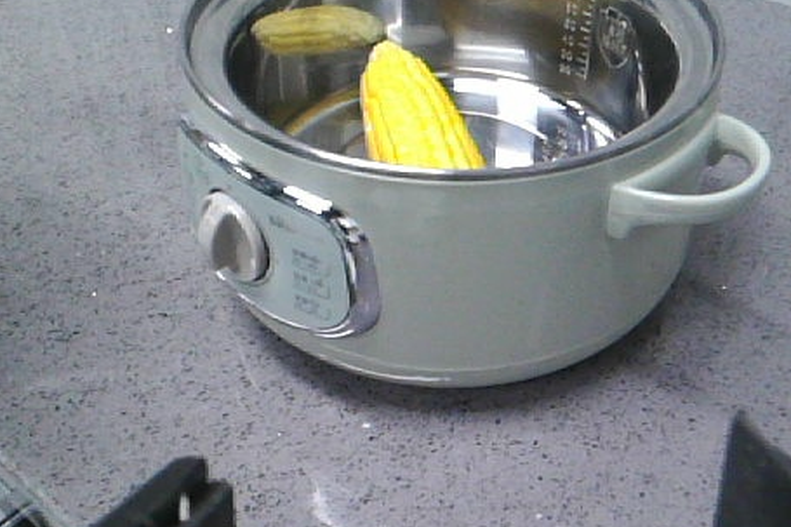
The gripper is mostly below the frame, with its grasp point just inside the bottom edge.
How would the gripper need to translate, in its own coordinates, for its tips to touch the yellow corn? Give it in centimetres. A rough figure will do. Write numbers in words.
two centimetres to the left, then zero centimetres up, then thirty-one centimetres forward
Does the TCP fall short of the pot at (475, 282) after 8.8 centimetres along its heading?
yes
